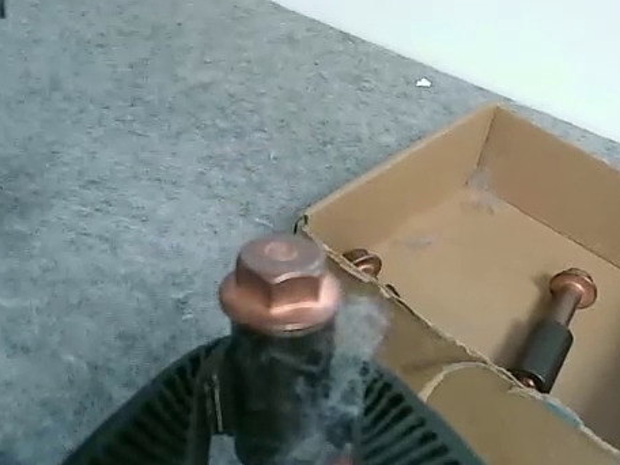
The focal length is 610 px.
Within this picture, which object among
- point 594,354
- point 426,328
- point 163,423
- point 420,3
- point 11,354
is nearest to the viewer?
point 163,423

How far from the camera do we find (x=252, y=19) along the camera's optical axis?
482 millimetres

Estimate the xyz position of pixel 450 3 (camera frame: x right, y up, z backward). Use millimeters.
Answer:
(101, 165, -443)

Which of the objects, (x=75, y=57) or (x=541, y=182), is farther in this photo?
(x=75, y=57)

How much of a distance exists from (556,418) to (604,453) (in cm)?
1.6

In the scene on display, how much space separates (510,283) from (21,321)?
0.219 metres

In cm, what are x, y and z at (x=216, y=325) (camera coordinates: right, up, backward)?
(-3.9, -3.9, -25.4)

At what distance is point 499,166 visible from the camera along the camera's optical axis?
340mm

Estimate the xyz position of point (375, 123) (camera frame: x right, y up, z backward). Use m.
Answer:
(0.043, 0.071, -0.397)

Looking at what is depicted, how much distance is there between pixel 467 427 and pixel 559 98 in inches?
11.74

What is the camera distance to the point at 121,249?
10.95 inches

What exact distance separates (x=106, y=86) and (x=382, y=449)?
1.100 ft

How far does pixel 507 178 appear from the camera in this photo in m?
0.340

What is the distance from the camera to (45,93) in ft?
1.186

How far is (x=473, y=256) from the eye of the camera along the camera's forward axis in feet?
1.018

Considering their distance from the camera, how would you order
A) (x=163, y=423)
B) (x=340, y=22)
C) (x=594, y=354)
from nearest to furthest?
(x=163, y=423) < (x=594, y=354) < (x=340, y=22)

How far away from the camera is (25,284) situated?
0.255 metres

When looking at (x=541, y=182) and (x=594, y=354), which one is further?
(x=541, y=182)

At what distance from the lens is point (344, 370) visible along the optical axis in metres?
0.107

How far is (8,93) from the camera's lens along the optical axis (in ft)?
1.166

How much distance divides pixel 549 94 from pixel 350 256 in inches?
9.92

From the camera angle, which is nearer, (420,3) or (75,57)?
(75,57)

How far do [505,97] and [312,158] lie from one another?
0.185m
